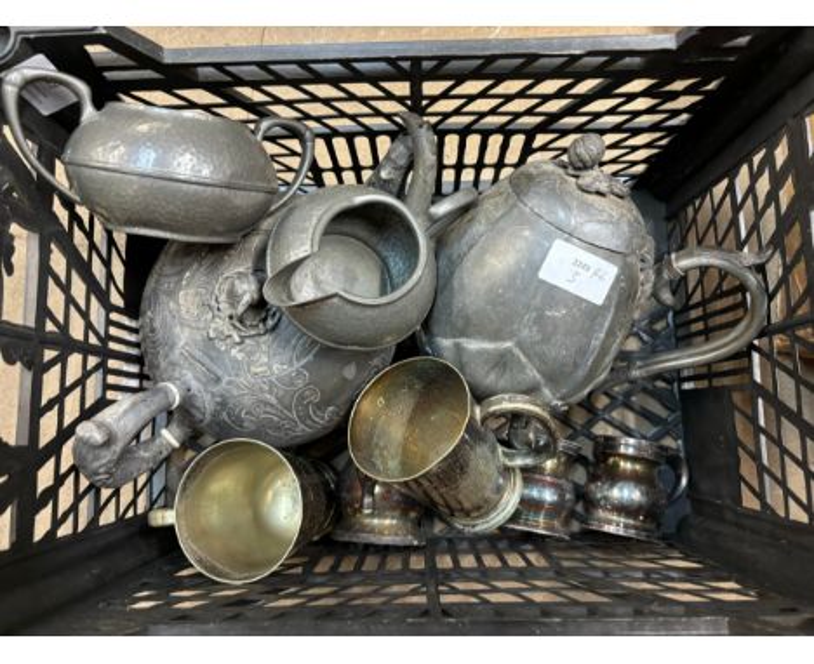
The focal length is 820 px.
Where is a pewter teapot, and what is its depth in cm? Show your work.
Pixel: (230, 355)
Edges: (84, 473), (432, 164)
Span in pixels = sqrt((432 - 84)**2 + (473 - 164)**2) = 465 px
Physical span ~ 25.6 cm
Distance from the camera = focal length * physical span / span in pixels = 820 * 25.6 / 465 = 45.1 cm
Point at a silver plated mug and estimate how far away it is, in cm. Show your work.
Pixel: (435, 445)
Edges: (369, 385), (512, 513)
Span in pixels = sqrt((512 - 369)**2 + (513 - 385)**2) = 192 px
Physical span ~ 11.8 cm
Distance from the camera = focal length * physical span / span in pixels = 820 * 11.8 / 192 = 50.4 cm
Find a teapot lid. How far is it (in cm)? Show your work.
Pixel: (581, 197)
Edges: (527, 164), (642, 237)
Span in pixels = sqrt((642 - 527)**2 + (237 - 164)**2) = 136 px
Physical span ~ 7.4 cm
Distance from the camera = focal length * physical span / span in pixels = 820 * 7.4 / 136 = 44.6 cm
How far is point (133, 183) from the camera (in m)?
0.398
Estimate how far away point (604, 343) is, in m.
0.467
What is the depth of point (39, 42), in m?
0.431
